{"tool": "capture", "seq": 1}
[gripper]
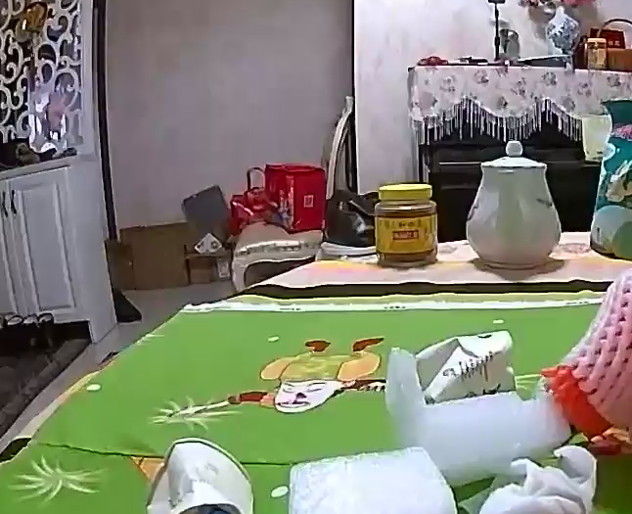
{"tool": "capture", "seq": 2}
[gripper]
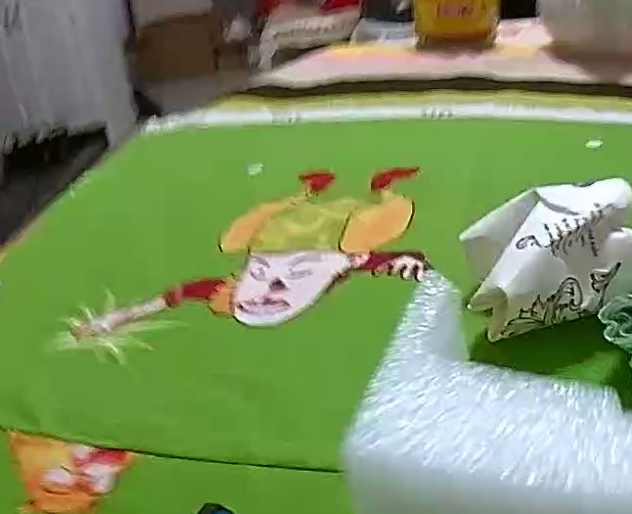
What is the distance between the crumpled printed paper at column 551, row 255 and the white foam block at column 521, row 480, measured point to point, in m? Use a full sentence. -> In the real scene, the crumpled printed paper at column 551, row 255 and the white foam block at column 521, row 480 are separated by 0.10 m, point to point.
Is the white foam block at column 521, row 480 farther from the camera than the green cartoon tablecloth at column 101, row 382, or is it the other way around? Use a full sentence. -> Of the white foam block at column 521, row 480 and the green cartoon tablecloth at column 101, row 382, the one sitting further away is the green cartoon tablecloth.
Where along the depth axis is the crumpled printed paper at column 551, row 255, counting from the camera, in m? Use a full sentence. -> The picture puts the crumpled printed paper at column 551, row 255 at a depth of 0.20 m.
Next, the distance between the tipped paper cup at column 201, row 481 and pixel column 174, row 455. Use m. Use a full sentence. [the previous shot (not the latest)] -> Pixel column 174, row 455 lies at a distance from the tipped paper cup at column 201, row 481 of about 0.04 m.
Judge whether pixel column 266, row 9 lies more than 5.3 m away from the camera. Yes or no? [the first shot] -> No
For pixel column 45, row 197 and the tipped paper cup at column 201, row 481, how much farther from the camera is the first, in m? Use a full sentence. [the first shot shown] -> Taking the tipped paper cup at column 201, row 481 as the reference, pixel column 45, row 197 is farther away by 2.76 m.
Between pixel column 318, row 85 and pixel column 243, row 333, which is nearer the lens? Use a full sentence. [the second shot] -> Between pixel column 318, row 85 and pixel column 243, row 333, the nearer to the camera turns out to be pixel column 243, row 333.
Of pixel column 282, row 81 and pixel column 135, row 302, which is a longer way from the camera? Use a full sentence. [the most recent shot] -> In terms of distance to the camera, between pixel column 282, row 81 and pixel column 135, row 302 the larger belongs to pixel column 282, row 81.
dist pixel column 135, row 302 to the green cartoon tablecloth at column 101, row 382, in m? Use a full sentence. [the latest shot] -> From pixel column 135, row 302 to the green cartoon tablecloth at column 101, row 382 it is 0.05 m.
